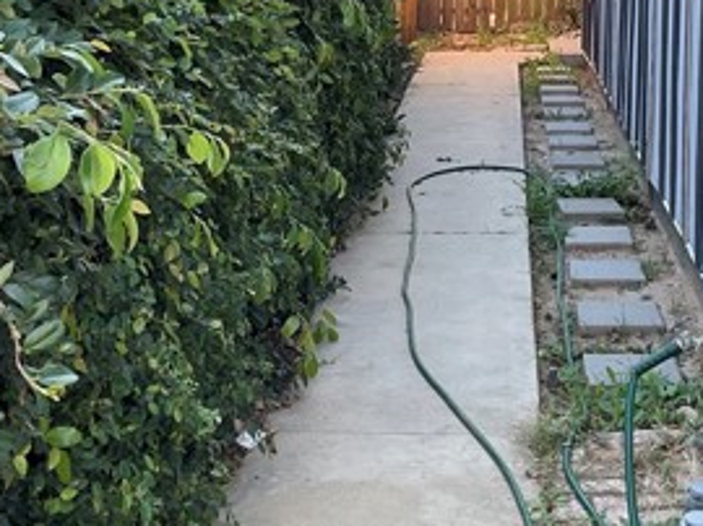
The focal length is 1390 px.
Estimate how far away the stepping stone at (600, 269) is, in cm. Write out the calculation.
Endpoints: (566, 271), (644, 272)
True span ≈ 31.8 cm
Span in pixels = √((644 − 566)² + (272 − 271)²) = 78 px
Distance from the camera = focal length × true span ÷ span in pixels = 1390 × 31.8 ÷ 78 = 566.7 cm
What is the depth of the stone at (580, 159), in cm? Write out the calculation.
Endpoints: (548, 160), (605, 160)
True span ≈ 32.9 cm
Span in pixels = 605 − 548 = 57 px
Distance from the camera = focal length × true span ÷ span in pixels = 1390 × 32.9 ÷ 57 = 802.3 cm
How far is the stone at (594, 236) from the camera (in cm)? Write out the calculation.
Endpoints: (565, 238), (632, 238)
True span ≈ 30.7 cm
Span in pixels = 632 − 565 = 67 px
Distance from the camera = focal length × true span ÷ span in pixels = 1390 × 30.7 ÷ 67 = 636.9 cm
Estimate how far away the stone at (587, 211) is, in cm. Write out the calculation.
Endpoints: (558, 210), (625, 210)
True span ≈ 33.0 cm
Span in pixels = 625 − 558 = 67 px
Distance from the camera = focal length × true span ÷ span in pixels = 1390 × 33.0 ÷ 67 = 684.6 cm
